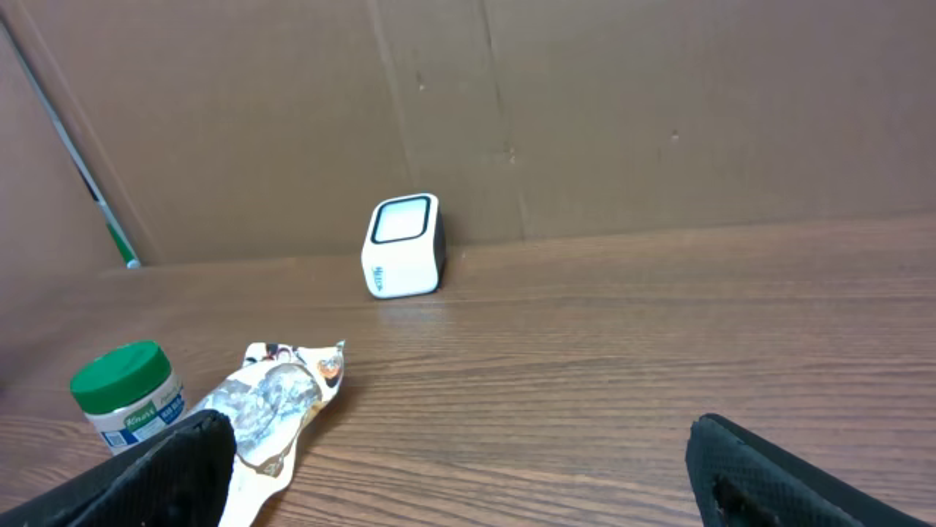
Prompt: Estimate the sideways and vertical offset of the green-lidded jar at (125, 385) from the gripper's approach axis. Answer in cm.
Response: left 26.5 centimeters / down 16.9 centimeters

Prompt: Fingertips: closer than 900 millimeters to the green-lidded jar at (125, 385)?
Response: yep

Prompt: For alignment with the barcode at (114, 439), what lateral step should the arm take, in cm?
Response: left 28.2 centimeters

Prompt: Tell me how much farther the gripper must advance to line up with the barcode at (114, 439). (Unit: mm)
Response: 210 millimeters

